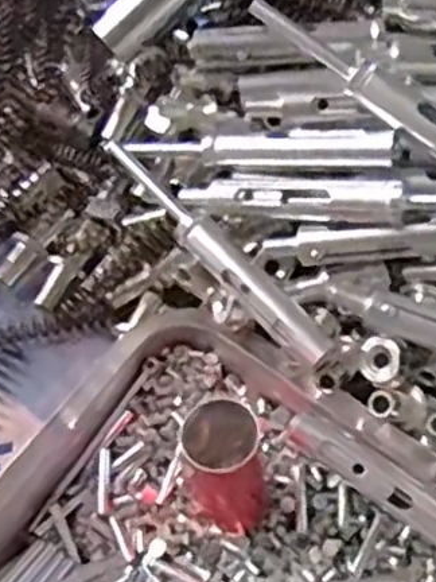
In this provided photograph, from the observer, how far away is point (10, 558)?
0.33m

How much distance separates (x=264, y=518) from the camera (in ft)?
1.12

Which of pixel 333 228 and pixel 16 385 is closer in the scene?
pixel 333 228

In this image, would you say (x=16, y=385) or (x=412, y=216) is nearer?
(x=412, y=216)

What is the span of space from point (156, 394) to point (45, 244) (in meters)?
0.10

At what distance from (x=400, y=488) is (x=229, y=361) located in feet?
0.31

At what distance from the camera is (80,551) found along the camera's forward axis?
0.34m

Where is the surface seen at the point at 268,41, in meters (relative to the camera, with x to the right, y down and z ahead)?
(0.023, -0.115, 0.371)

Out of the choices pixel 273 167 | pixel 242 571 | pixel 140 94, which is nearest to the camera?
pixel 242 571

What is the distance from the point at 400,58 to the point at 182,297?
15.3 centimetres

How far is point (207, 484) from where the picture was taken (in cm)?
34.8

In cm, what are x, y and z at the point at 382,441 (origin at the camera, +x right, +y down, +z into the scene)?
(7.1, 6.4, 34.8)

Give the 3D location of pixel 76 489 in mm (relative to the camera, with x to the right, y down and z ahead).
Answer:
(-60, 84, 348)

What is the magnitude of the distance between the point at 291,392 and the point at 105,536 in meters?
0.10

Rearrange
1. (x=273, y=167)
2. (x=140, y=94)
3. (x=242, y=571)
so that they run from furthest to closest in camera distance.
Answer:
(x=140, y=94) > (x=273, y=167) > (x=242, y=571)

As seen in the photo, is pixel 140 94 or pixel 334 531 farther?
pixel 140 94

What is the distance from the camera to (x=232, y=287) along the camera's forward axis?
356mm

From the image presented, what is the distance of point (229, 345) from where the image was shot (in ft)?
1.24

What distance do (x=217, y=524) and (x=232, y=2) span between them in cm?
24.4

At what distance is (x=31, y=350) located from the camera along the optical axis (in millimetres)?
394

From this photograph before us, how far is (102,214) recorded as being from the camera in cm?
41.1

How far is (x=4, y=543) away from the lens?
0.33 metres
